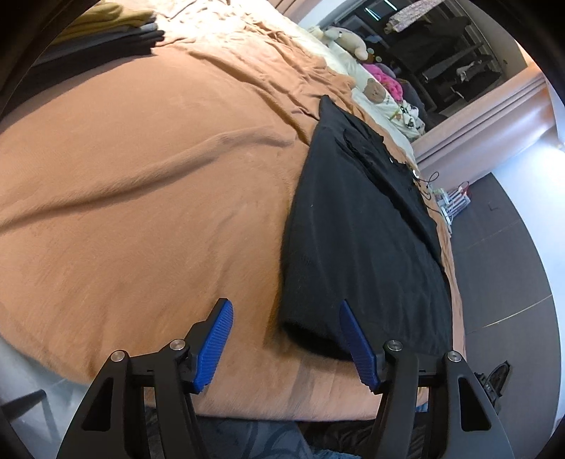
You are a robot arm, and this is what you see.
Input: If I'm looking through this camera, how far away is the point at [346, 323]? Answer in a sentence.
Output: The point at [346, 323] is at a depth of 9.7 centimeters.
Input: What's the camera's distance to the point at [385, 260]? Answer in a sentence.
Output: The range from the camera to the point at [385, 260] is 25.5 centimeters.
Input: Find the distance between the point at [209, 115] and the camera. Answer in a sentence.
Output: The camera sees the point at [209, 115] at a depth of 17.8 centimeters.
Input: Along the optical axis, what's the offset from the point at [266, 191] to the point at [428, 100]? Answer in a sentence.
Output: Along the optical axis, the point at [428, 100] lies beyond the point at [266, 191] by 149.4 centimeters.
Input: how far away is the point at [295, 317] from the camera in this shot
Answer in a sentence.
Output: The point at [295, 317] lies at roughly 10.8 centimeters from the camera.
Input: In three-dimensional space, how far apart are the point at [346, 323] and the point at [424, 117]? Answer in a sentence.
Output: The direct distance between the point at [346, 323] and the point at [424, 117] works out to 213.6 centimeters.
